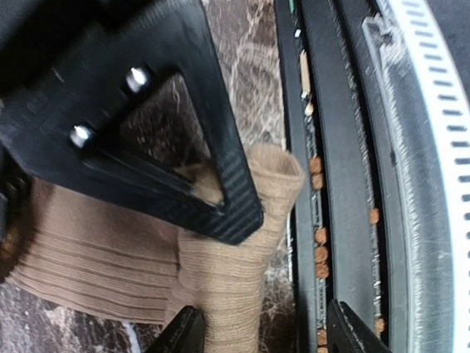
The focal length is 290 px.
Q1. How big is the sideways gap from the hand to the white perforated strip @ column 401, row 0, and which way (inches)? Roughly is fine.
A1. right 4

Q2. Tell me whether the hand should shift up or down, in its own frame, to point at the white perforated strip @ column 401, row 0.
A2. up

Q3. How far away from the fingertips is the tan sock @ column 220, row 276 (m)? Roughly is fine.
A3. 0.02

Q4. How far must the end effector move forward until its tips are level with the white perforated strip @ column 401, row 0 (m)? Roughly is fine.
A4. 0.16

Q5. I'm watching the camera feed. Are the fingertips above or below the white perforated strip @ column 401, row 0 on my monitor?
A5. below

